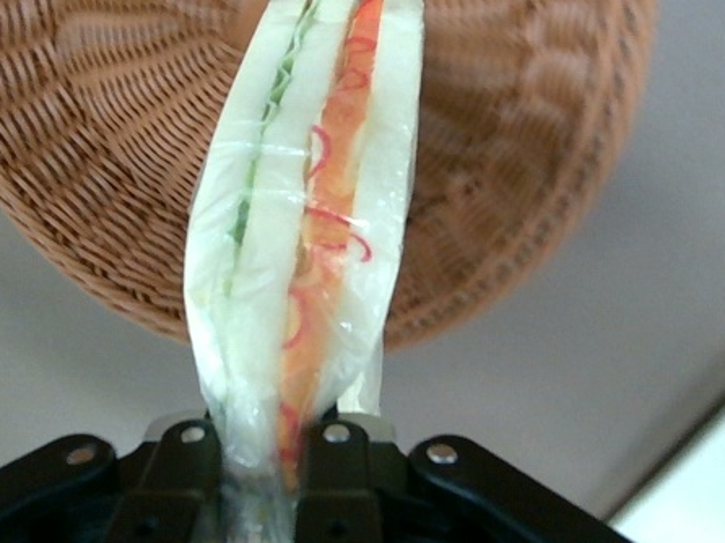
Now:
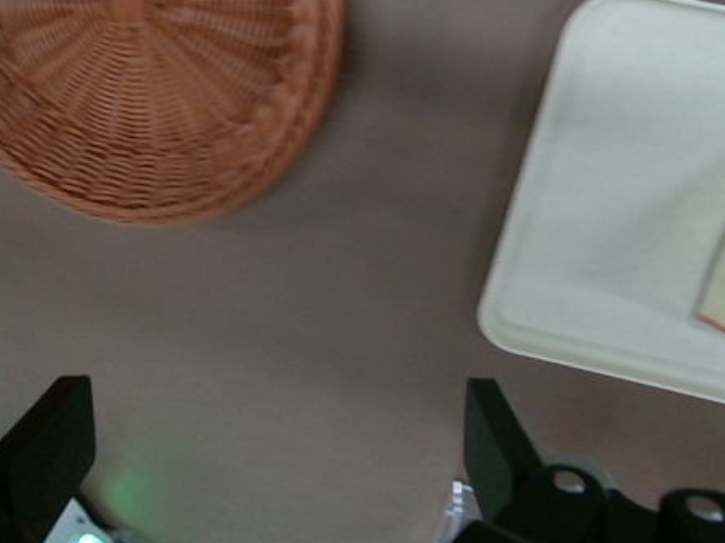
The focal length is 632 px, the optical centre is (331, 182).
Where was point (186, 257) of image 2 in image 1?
hidden
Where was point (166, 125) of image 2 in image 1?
hidden
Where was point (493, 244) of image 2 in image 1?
[634, 481]
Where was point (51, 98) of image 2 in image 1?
[95, 114]
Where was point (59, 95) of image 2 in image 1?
[108, 113]
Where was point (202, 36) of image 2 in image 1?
hidden
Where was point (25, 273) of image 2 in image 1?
out of view
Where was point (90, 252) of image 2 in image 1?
[76, 318]
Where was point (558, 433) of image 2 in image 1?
out of view
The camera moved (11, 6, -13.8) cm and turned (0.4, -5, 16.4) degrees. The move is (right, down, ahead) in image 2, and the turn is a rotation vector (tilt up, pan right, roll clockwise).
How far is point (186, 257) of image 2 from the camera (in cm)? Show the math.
Same point in image 1: hidden, so can't triangulate
Depth ≈ 50.6 cm
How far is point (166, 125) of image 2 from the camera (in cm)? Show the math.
Same point in image 1: hidden, so can't triangulate
Depth ≈ 45.2 cm
